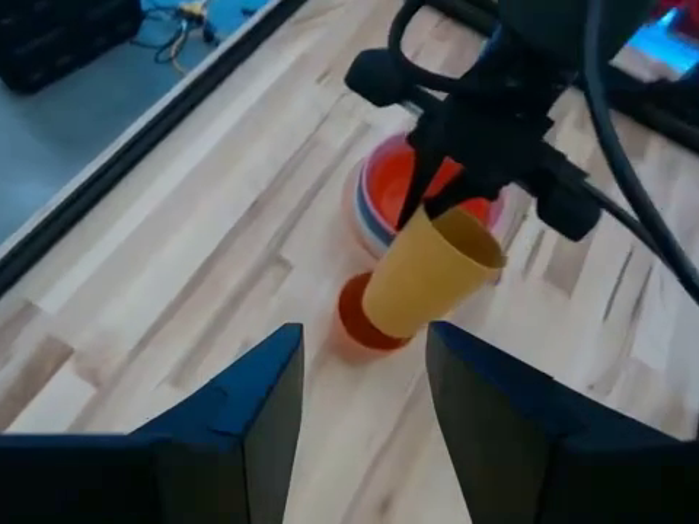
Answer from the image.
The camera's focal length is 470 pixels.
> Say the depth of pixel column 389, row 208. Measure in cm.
Roughly 54.8 cm.
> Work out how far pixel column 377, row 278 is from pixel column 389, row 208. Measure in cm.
Roughly 17.0 cm.
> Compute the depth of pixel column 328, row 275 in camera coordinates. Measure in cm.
That's 54.9 cm.
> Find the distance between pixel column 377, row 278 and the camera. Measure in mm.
It's roughly 397 mm from the lens.
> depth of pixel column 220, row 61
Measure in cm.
Close to 63.5 cm.
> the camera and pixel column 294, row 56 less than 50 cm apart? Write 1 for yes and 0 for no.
0
